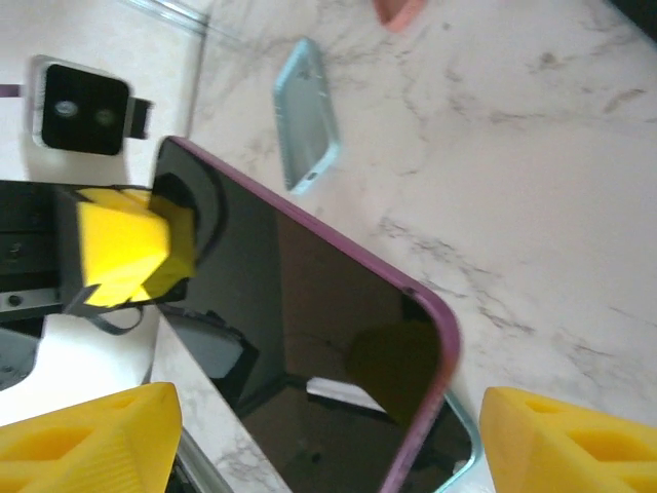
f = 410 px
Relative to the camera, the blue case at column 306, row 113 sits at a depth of 388 mm.
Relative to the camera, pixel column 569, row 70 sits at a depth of 189 mm.
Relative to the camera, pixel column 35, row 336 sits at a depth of 267 mm.
